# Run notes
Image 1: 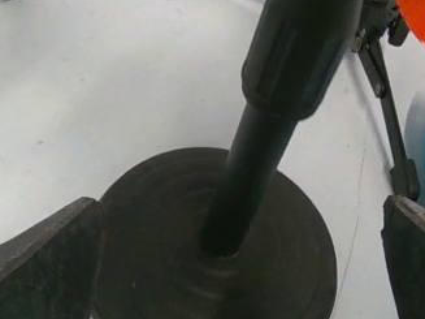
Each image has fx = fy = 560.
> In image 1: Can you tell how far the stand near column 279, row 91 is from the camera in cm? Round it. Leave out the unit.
15
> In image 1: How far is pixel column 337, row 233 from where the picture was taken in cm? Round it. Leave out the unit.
27
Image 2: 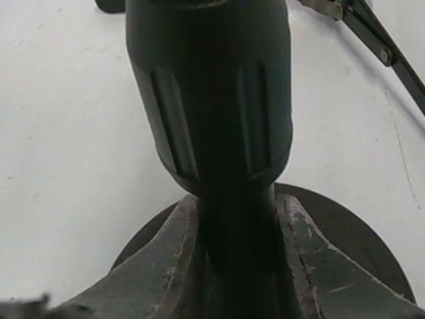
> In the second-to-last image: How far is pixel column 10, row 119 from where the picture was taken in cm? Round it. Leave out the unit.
27
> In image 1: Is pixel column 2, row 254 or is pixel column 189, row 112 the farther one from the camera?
pixel column 189, row 112
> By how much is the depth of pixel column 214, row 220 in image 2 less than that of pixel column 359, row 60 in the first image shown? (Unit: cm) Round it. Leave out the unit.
24
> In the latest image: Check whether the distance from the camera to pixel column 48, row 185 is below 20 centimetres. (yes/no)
no
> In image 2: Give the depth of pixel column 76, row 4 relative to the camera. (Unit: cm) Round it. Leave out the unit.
32
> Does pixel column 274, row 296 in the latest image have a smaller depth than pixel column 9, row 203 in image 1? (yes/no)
yes
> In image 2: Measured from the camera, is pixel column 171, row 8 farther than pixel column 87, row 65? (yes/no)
no
